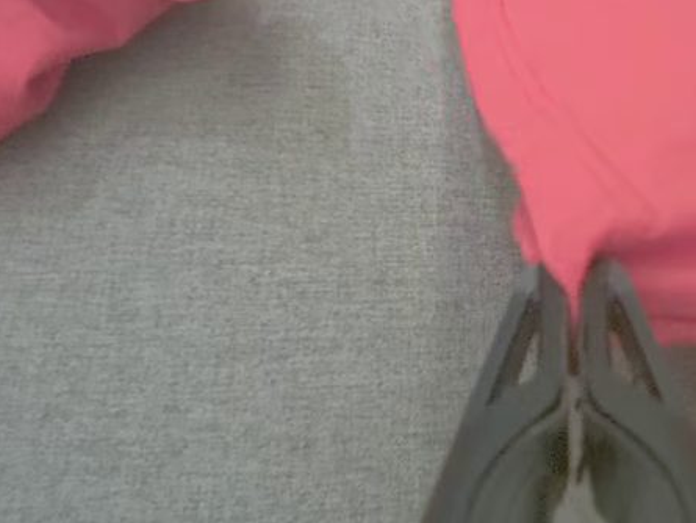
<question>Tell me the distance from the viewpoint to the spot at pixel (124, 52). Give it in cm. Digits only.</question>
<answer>26</answer>
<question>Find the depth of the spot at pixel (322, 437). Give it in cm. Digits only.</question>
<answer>19</answer>
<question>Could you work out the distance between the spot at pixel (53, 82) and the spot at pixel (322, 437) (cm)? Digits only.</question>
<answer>12</answer>
